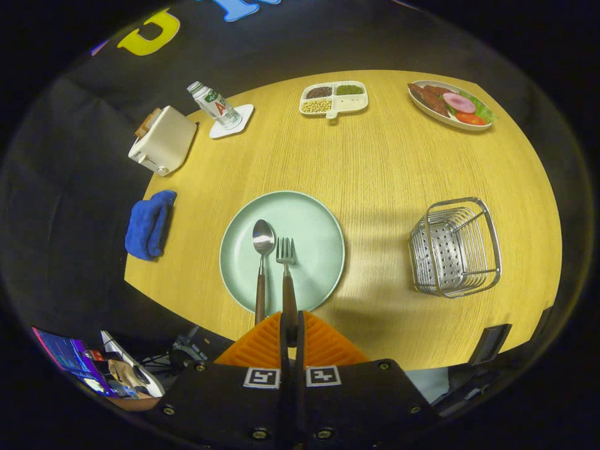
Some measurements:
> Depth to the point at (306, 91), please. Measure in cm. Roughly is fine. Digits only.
43
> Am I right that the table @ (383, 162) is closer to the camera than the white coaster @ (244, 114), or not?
yep
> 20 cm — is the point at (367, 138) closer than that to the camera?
nope
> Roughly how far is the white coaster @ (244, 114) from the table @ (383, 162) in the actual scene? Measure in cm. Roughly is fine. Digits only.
42
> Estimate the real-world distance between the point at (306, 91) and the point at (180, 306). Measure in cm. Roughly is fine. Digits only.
68
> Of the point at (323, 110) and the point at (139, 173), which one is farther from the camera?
point at (139, 173)
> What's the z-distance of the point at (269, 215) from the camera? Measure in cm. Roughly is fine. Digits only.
34
